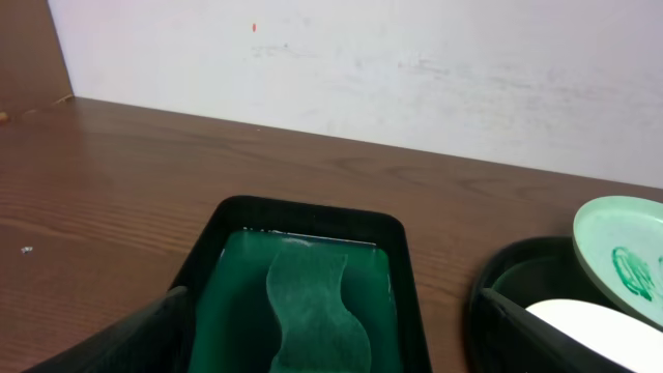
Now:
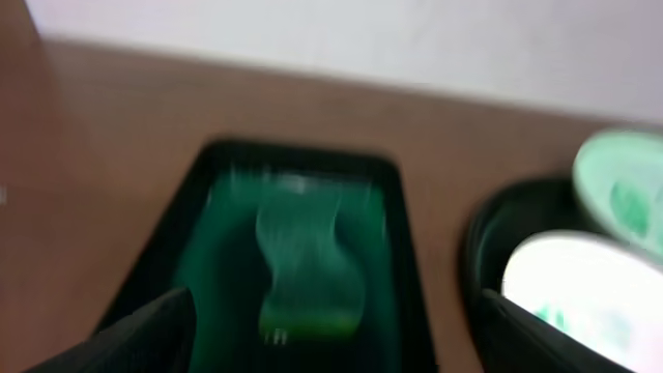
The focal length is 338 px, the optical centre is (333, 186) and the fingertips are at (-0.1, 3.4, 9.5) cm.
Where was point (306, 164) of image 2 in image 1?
[315, 223]
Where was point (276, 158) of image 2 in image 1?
[287, 216]
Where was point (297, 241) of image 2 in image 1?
[306, 297]
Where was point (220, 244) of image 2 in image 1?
[231, 301]
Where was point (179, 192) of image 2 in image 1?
[196, 248]
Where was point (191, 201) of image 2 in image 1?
[206, 257]
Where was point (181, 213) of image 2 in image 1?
[197, 270]
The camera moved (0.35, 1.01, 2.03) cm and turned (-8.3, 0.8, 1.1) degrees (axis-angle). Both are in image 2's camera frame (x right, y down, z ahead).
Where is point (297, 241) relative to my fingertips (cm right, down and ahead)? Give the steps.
Match in image 1: (306, 297)
Lens distortion: small
Corrected for the turn = (306, 297) rotated by (8.3, -0.8, -1.1) degrees = (304, 245)
Shift in x = 304 - 297 = 7 px, too small to triangulate
Estimated depth ≈ 28.7 cm
Right of the camera = (x - centre x) × depth / focal length = (297 - 333) × 28.7 / 338 = -3.1 cm
Down from the camera = (y - centre y) × depth / focal length = (241 - 186) × 28.7 / 338 = 4.7 cm
Offset = (right, down, depth) - fingertips = (-3.1, 4.7, 28.7) - (-0.1, 3.4, 9.5) = (-3.0, 1.3, 19.2) cm
Between the fingers? no
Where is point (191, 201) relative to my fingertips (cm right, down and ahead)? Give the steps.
Match in image 1: (206, 257)
Lens distortion: small
Corrected for the turn = (206, 257) rotated by (8.3, -0.8, -1.1) degrees = (204, 210)
Shift in x = 204 - 191 = 13 px
Pixels from centre = 204 - 333 = -129 px
Depth = (focal length × move right - pixels from centre × move ahead) / shift = (338 × 0.35 - (-129) × 2.03) / 13 = (118.3 - (-261.87)) / 13 = 380.17 / 13 = 29.2 cm
Right of the camera = (x - centre x) × depth / focal length = (191 - 333) × 29.2 / 338 = -12.3 cm
Down from the camera = (y - centre y) × depth / focal length = (201 - 186) × 29.2 / 338 = 1.3 cm
Offset = (right, down, depth) - fingertips = (-12.3, 1.3, 29.2) - (-0.1, 3.4, 9.5) = (-12.2, -2.1, 19.7) cm
Between the fingers? no
